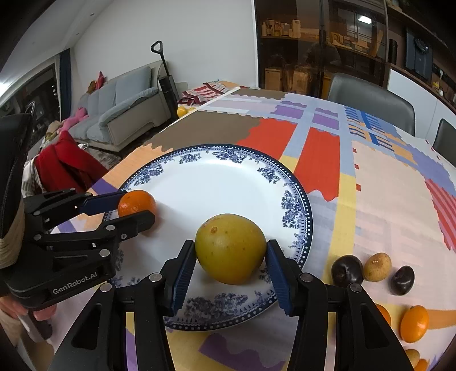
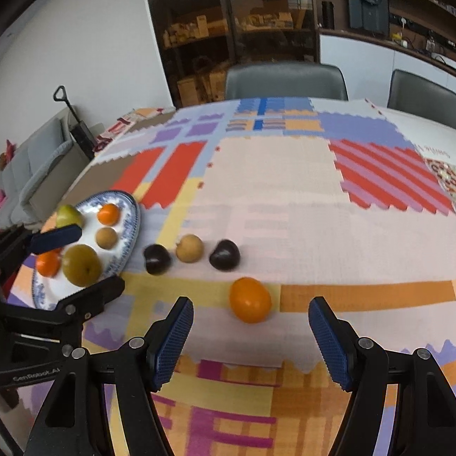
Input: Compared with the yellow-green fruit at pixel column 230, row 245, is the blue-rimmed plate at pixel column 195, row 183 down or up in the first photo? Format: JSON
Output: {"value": "up"}
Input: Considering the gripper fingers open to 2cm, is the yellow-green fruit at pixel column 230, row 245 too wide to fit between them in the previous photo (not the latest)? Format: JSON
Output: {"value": true}
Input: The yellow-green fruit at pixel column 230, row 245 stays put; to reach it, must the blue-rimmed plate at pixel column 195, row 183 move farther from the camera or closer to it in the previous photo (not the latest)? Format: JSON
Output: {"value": "closer"}
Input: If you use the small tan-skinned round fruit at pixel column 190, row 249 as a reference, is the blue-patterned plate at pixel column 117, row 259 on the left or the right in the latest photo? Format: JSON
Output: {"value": "left"}
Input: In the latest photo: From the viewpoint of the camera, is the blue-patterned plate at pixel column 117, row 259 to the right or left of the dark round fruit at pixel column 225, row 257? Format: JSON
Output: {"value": "left"}
